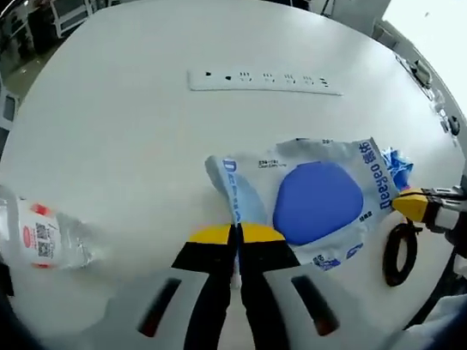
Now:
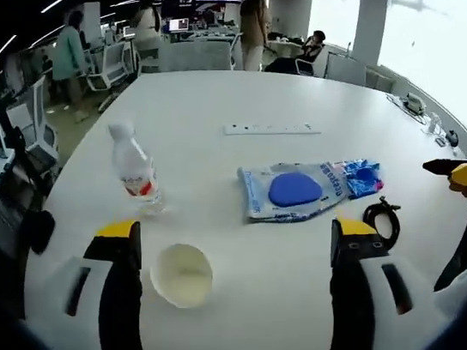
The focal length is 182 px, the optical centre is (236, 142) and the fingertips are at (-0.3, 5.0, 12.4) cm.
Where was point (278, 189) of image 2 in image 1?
[292, 201]
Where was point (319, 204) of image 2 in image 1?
[359, 229]
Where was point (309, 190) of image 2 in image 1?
[345, 201]
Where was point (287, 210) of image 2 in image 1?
[306, 251]
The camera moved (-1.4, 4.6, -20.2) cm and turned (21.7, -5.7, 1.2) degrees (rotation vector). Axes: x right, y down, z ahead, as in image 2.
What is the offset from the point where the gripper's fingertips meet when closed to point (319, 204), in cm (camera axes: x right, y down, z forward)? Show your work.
Match in image 1: (359, 229)
Lens distortion: too large to triangulate
Depth by eye ~ 30.2 cm
Right of the camera ~ 15.8 cm
Down from the camera ~ 11.7 cm
From the fingertips = (right, down, depth) - fingertips = (15.8, 11.7, 30.2) - (-0.3, 5.0, 12.4) = (16.1, 6.7, 17.8) cm
Between the fingers? no
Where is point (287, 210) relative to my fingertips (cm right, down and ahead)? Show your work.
Match in image 1: (306, 251)
Lens distortion: too large to triangulate
Depth by eye ~ 29.2 cm
Right of the camera ~ 8.9 cm
Down from the camera ~ 11.8 cm
From the fingertips = (right, down, depth) - fingertips = (8.9, 11.8, 29.2) - (-0.3, 5.0, 12.4) = (9.2, 6.8, 16.8) cm
Between the fingers? no
